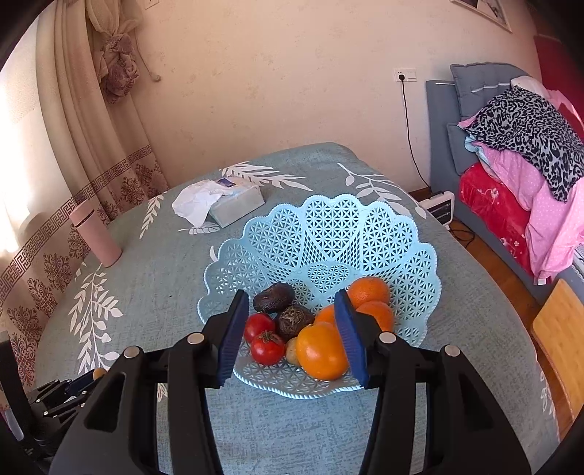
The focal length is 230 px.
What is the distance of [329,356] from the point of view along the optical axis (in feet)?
0.41

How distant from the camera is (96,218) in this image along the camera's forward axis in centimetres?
36.3

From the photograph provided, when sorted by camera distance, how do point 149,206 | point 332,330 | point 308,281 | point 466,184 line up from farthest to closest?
point 466,184
point 149,206
point 308,281
point 332,330

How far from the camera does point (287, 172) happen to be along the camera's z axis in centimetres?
48.4

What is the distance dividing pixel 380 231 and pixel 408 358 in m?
0.18

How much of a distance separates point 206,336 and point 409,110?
154.3cm

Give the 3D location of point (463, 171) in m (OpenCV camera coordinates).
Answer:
(1.076, -0.420, 1.040)

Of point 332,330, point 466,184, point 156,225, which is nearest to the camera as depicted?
point 332,330

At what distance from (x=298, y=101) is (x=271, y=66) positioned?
246 millimetres

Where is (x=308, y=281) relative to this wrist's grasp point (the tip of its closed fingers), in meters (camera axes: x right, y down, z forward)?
(0.020, 0.009, 0.115)

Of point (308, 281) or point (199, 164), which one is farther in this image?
point (199, 164)

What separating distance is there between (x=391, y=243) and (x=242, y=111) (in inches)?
43.34

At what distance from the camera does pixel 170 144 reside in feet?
3.41

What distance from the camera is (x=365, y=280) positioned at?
18.3cm

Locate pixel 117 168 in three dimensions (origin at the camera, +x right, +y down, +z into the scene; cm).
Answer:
(-71.4, -29.5, 69.8)

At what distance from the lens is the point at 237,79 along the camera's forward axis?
913 millimetres

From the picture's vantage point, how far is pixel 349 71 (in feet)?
3.11

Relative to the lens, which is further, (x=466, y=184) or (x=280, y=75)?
(x=466, y=184)

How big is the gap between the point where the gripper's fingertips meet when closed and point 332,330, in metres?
0.04

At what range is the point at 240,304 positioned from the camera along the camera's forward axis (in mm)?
105

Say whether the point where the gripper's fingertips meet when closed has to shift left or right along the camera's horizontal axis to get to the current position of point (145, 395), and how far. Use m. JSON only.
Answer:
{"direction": "left", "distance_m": 0.049}

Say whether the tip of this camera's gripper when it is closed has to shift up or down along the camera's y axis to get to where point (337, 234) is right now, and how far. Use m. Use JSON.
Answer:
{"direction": "up", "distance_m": 0.043}

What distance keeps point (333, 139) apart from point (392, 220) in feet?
3.65

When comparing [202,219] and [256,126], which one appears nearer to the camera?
[202,219]

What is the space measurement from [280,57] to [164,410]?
1323mm

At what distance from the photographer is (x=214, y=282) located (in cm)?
21.5

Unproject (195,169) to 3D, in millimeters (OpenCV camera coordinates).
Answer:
(-530, -397, 1148)
